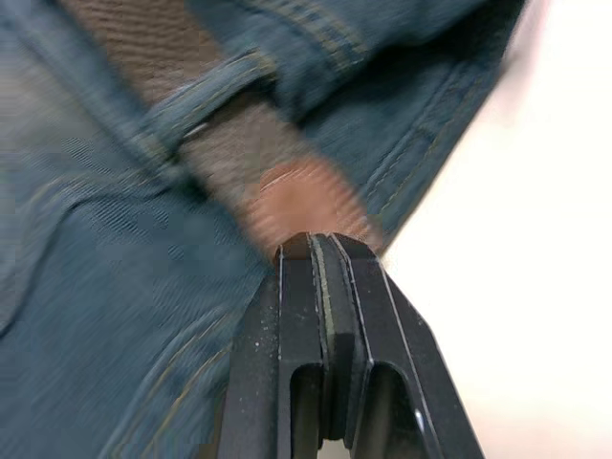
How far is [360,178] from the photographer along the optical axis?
0.125 meters

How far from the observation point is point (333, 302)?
66 millimetres

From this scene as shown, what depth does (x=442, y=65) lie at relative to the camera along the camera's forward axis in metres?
0.140

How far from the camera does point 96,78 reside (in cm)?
12.7

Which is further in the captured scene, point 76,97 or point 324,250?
point 76,97

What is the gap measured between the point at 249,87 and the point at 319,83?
0.022 meters

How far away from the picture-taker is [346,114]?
0.132 metres

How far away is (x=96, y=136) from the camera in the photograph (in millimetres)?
124

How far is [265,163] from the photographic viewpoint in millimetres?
106

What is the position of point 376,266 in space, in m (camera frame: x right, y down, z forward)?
(0.014, 0.008, 0.075)

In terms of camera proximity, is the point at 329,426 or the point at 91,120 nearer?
the point at 329,426

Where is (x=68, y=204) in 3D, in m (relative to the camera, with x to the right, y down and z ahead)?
(-0.072, -0.007, 0.113)

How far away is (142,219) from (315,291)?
0.071 meters

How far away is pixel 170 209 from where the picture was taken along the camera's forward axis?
0.382ft

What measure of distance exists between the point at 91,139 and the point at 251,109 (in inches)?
2.24

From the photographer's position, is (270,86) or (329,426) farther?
(270,86)

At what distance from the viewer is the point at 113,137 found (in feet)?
0.401

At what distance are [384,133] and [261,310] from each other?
0.292ft

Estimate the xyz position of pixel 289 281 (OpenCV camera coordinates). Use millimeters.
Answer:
(-3, 10, 69)

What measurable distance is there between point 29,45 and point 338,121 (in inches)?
4.47

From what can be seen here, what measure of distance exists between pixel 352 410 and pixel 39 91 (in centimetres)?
14.2
